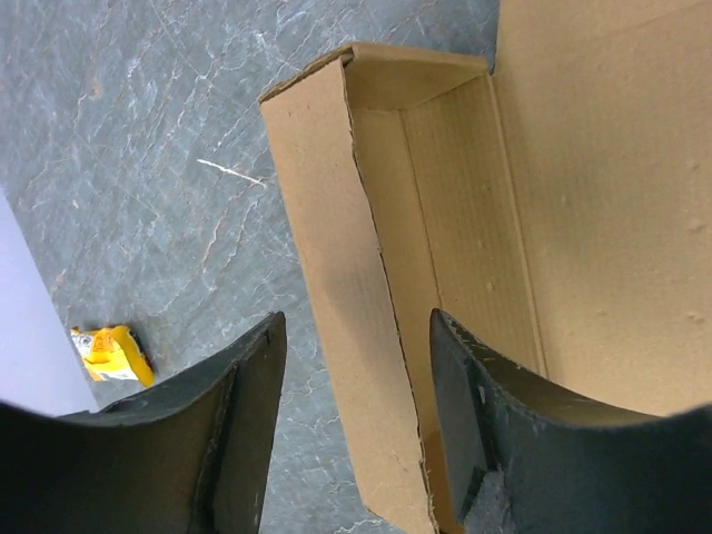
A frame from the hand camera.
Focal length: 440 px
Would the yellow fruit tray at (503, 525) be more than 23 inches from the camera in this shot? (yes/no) I don't see any yellow fruit tray in this image.
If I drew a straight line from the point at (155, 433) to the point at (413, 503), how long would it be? About 5.2 inches
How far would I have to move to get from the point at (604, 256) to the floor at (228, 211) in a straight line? About 9.6 inches
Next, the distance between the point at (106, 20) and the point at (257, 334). About 13.7 inches
